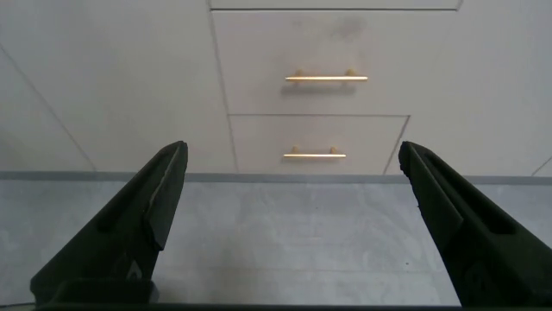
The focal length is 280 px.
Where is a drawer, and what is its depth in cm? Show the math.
Position in the image: (363, 136)
Edge pixels: (235, 145), (394, 145)
Size in pixels = 394 - 235 = 159 px
Actual size ≈ 38.6 cm
Depth = focal length × actual size / size in pixels = 280 × 38.6 / 159 = 68.0 cm
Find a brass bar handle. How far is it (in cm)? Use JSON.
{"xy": [351, 77], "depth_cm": 52.7}
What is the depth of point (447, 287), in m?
0.699
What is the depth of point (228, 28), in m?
0.473
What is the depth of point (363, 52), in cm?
50.2
